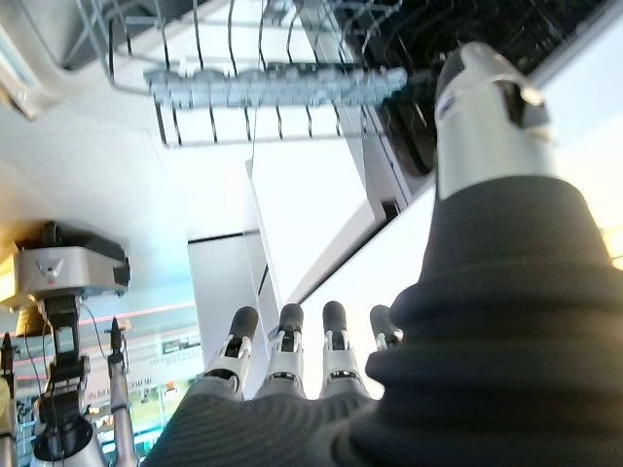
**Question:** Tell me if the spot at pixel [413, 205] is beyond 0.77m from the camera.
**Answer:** no

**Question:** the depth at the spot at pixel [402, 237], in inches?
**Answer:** 13.6in

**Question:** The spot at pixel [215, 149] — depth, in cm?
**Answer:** 115.2cm

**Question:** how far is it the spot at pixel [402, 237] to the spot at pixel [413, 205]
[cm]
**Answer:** 4.3cm

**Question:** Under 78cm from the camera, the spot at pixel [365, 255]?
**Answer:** yes

